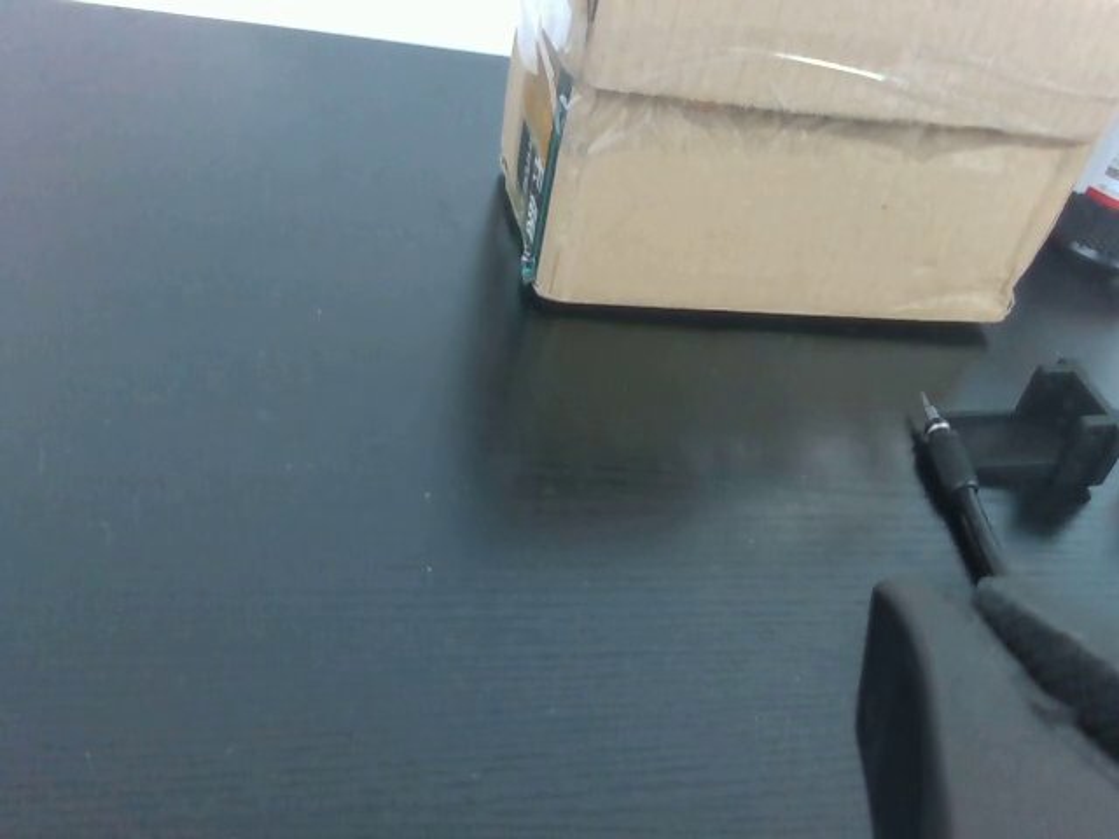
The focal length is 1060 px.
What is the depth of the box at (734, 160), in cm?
40.6
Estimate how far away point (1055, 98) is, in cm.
36.6
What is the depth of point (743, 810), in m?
0.253
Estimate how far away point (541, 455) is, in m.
0.338
